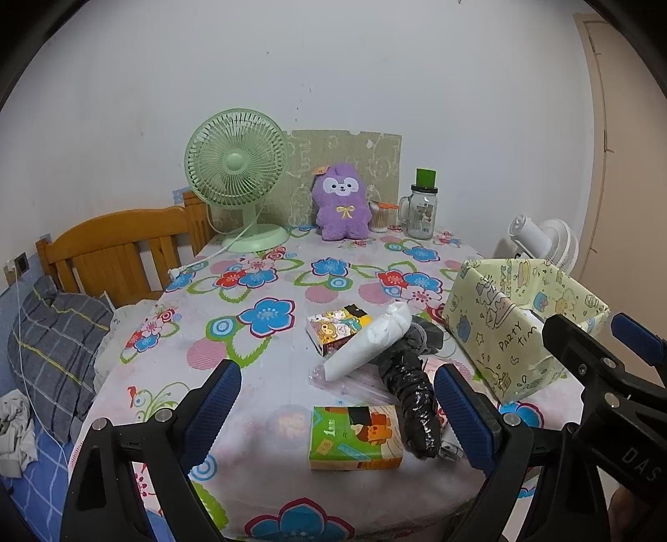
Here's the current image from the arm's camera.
If someone named the wrong side of the green tissue pack at (354, 437) for the green desk fan from the camera's view, which side would the error say: left or right? right
Of the two ends of the x-interval covering the green tissue pack at (354, 437) and the green desk fan, which, left or right, is set by the green desk fan? left
With only the camera's flash as light, would the green tissue pack at (354, 437) receive less flash light than the purple plush toy? no
